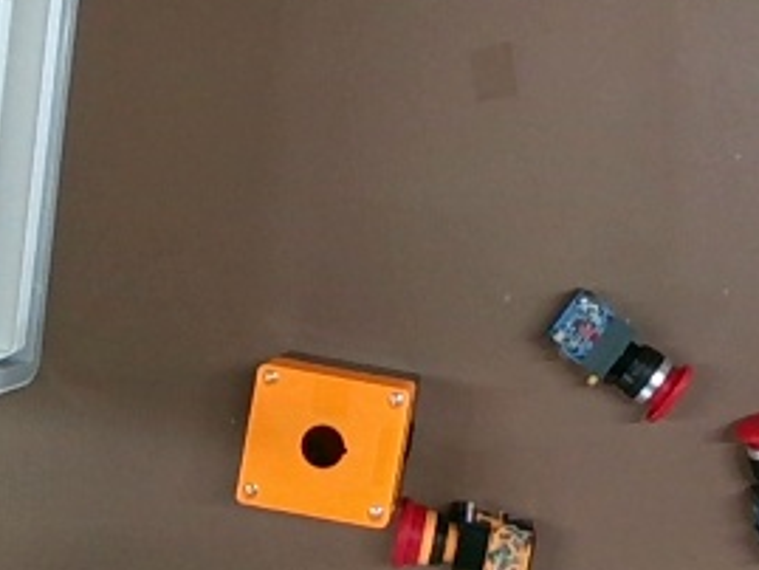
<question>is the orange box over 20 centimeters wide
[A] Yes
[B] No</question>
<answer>B</answer>
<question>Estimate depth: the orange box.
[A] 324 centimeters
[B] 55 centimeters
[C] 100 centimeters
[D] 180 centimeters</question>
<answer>B</answer>
